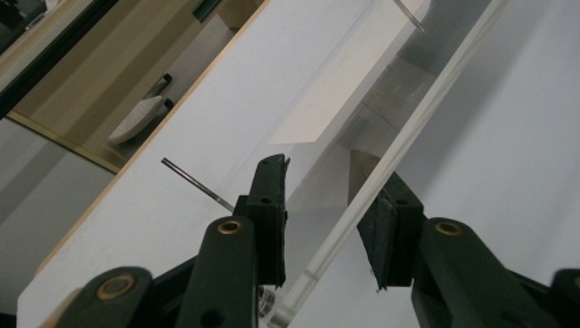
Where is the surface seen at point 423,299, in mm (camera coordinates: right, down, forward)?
(31, 32, 69)

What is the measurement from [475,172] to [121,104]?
57.20 inches

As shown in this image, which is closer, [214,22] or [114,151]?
[114,151]

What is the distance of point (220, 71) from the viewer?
448mm

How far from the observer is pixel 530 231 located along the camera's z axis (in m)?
0.165

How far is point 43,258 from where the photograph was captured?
124.7cm

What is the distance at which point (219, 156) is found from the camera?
343mm

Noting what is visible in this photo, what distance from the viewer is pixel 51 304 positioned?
0.356 m

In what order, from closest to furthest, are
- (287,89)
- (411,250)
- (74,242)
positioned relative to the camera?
(411,250), (287,89), (74,242)

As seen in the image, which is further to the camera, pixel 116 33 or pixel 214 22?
pixel 214 22

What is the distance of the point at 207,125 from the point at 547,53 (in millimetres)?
345

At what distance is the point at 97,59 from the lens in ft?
3.944

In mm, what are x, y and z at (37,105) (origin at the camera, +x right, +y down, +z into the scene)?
(-954, -220, 1111)

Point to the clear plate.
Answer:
[383,171]

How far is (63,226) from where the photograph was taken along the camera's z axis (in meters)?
1.268

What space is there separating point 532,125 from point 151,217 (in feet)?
1.208

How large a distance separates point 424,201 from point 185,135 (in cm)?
31.6

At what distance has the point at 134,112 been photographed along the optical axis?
180.2 cm
